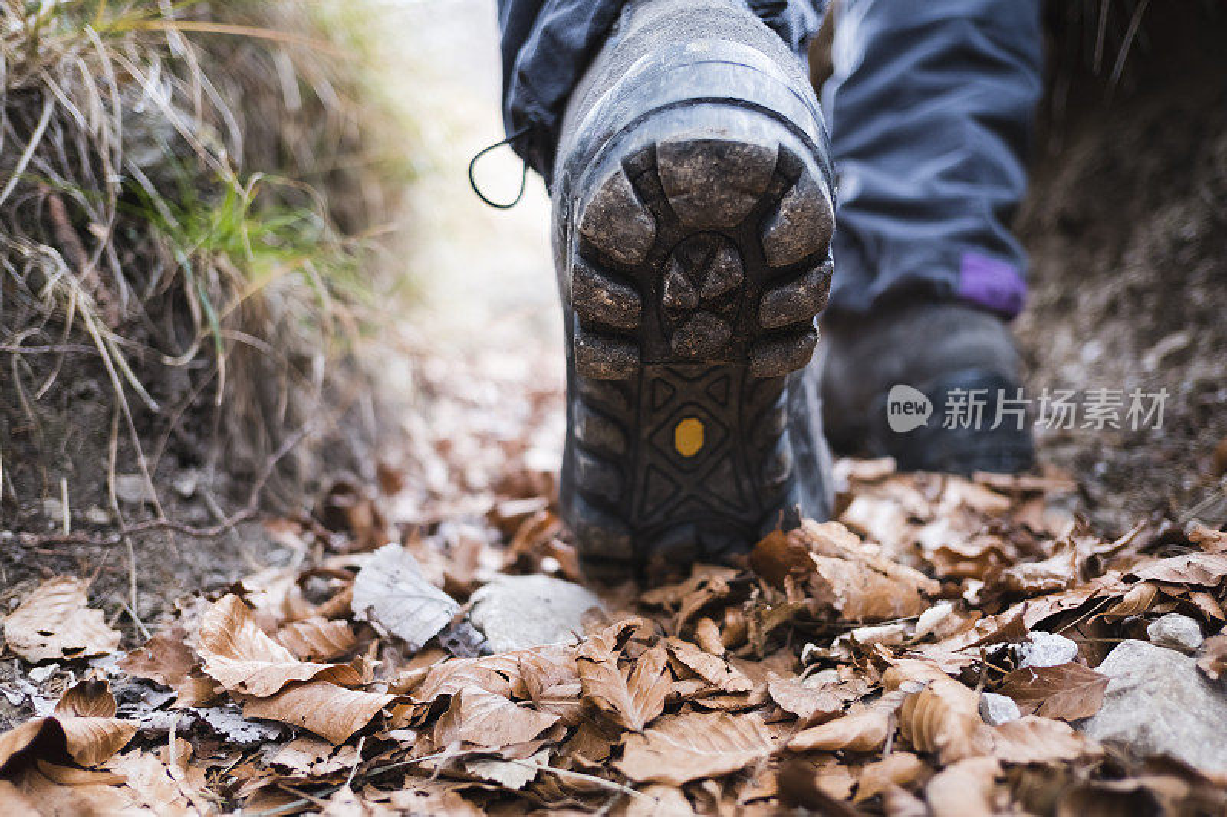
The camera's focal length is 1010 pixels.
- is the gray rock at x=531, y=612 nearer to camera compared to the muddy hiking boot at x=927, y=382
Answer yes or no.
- yes
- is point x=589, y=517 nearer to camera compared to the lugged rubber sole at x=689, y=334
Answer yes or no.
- no
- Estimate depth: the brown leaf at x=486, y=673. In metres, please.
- 0.365m
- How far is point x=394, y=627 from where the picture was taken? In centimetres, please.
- 40.6cm
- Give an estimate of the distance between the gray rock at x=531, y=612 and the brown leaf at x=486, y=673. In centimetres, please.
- 5.7cm
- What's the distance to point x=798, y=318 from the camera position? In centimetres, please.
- 36.6cm
